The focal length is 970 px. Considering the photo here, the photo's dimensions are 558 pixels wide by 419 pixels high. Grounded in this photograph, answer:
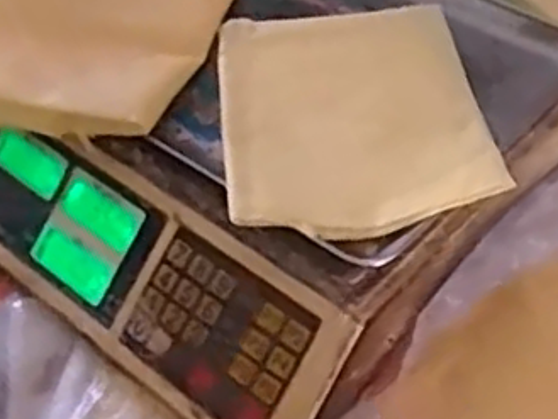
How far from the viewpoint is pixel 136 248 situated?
568 mm

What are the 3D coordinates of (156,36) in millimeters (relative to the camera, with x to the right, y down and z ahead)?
(-76, -108, 603)

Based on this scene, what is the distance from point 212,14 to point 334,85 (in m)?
0.104

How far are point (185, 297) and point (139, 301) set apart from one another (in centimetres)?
3.1

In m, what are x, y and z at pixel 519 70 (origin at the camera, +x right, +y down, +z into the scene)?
(0.150, -0.087, 0.593)

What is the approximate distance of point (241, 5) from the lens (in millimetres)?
662

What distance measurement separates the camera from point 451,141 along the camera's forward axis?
539 millimetres

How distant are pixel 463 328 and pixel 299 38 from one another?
0.211 meters

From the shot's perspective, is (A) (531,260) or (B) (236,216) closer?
(B) (236,216)

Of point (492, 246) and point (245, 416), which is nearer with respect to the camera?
point (245, 416)

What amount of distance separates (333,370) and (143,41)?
23.9cm

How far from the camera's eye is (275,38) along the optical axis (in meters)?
0.621

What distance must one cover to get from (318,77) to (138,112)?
0.382ft

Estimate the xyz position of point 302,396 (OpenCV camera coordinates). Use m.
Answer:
(0.013, 0.096, 0.506)

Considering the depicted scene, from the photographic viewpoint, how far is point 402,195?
1.690 ft

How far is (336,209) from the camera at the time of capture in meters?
0.507

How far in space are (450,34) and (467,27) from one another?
0.092ft

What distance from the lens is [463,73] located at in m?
0.582

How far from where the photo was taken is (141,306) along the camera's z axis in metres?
0.559

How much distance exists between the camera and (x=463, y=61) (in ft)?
1.983
